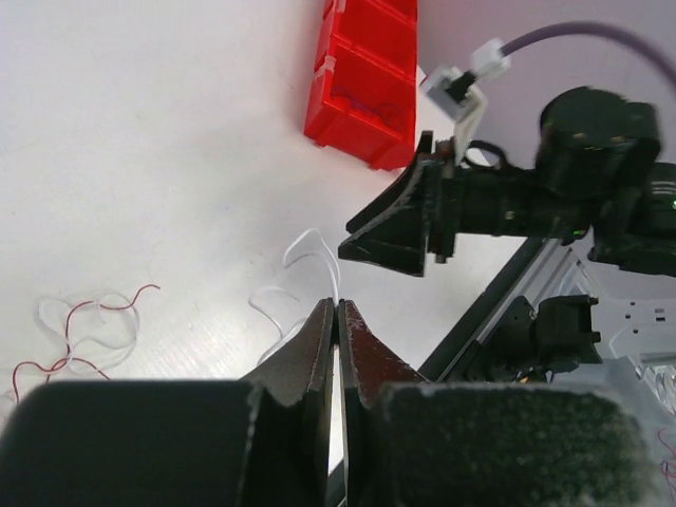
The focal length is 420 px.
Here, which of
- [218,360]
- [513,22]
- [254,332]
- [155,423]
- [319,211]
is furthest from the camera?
[513,22]

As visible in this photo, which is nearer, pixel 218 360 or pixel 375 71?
pixel 218 360

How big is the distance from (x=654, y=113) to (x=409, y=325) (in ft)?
1.166

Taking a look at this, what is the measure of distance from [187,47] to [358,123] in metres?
0.237

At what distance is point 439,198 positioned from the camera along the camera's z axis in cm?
31.5

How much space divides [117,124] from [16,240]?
0.521 feet

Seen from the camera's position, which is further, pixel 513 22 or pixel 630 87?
pixel 513 22

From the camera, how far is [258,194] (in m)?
0.501

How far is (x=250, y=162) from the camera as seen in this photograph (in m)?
0.511

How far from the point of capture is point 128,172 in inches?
17.03

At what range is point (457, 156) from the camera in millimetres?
319

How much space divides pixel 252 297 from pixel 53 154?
241 millimetres

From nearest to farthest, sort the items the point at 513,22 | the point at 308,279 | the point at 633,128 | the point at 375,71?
the point at 633,128 < the point at 308,279 < the point at 375,71 < the point at 513,22

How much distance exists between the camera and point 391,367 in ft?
0.277

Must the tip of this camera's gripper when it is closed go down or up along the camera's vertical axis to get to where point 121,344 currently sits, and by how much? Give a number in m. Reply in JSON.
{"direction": "down", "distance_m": 0.061}

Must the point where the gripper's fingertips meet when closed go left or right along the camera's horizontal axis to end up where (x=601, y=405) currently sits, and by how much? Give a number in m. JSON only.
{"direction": "right", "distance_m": 0.022}

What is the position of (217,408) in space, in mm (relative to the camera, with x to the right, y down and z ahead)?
(-10, 12, 32)

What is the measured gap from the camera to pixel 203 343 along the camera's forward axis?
1.359ft

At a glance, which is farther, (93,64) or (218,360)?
(93,64)

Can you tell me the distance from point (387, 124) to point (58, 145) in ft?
1.449

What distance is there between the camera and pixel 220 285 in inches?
17.41

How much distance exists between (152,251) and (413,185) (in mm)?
271

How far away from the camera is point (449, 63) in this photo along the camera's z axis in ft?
2.521

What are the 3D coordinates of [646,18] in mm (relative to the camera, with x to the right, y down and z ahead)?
(422, -332, 566)

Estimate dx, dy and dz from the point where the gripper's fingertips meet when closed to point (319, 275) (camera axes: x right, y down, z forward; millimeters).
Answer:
(-24, 1, 357)

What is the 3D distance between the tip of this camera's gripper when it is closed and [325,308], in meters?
0.019

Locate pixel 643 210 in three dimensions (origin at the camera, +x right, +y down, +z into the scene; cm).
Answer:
(22.0, -3.6, 29.7)
